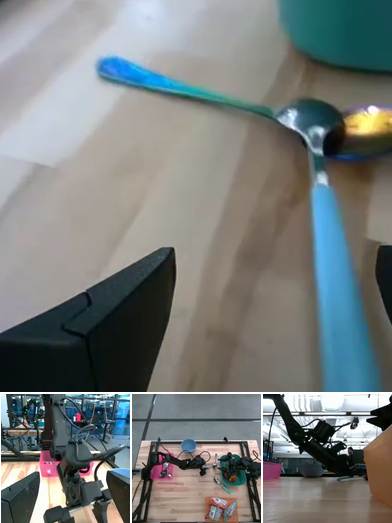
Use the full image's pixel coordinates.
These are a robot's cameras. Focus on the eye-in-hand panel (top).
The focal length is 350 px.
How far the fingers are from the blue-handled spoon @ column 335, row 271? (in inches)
0.8 in

